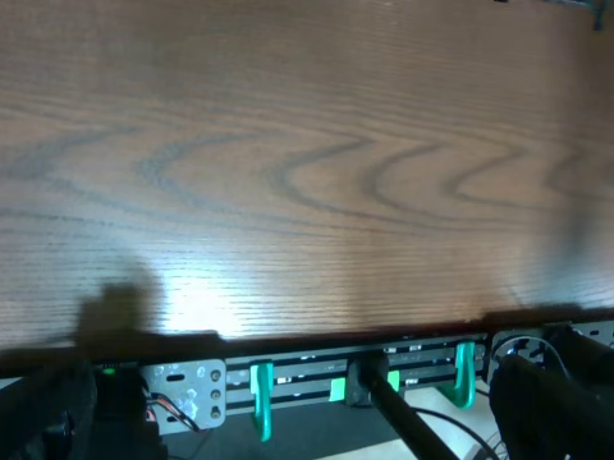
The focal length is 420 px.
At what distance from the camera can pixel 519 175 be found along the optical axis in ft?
1.564

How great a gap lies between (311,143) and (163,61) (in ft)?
0.481

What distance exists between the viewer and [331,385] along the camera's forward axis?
429 millimetres

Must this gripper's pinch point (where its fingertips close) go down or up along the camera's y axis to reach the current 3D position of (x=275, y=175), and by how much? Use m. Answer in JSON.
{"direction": "up", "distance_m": 0.085}

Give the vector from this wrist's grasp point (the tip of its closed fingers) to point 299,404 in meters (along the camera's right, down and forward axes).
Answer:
(-0.003, 0.143, 0.325)

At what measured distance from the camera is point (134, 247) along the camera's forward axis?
0.359 metres

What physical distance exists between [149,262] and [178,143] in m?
0.108

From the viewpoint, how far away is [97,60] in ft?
1.063

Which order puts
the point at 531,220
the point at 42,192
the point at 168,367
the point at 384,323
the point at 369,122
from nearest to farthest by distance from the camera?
the point at 42,192 < the point at 168,367 < the point at 369,122 < the point at 384,323 < the point at 531,220

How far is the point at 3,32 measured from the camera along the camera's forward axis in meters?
0.301

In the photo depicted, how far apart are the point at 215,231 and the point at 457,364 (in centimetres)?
30.7

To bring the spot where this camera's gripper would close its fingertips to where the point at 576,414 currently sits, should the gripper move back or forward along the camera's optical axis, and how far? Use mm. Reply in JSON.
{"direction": "back", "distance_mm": 24}

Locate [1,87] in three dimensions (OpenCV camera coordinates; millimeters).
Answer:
(-233, -109, 307)

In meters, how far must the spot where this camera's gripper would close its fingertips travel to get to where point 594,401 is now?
0.058

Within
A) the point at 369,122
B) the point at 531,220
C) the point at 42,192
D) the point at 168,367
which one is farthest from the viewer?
the point at 531,220

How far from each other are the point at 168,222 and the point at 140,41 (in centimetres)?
15.1

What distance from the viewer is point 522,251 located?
49.7cm

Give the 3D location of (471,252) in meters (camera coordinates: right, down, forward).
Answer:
(0.185, 0.025, 0.474)

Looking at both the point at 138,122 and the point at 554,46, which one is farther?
the point at 554,46

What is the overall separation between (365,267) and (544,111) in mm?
271

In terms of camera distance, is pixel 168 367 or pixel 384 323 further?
pixel 384 323

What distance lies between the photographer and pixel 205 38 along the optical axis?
347mm

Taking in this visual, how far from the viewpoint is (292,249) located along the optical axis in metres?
0.406

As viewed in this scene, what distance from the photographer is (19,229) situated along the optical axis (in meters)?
0.327

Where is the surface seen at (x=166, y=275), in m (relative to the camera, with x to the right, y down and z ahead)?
(-0.127, 0.041, 0.372)

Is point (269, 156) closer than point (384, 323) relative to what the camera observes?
Yes

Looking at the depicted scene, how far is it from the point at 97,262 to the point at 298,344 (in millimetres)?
207
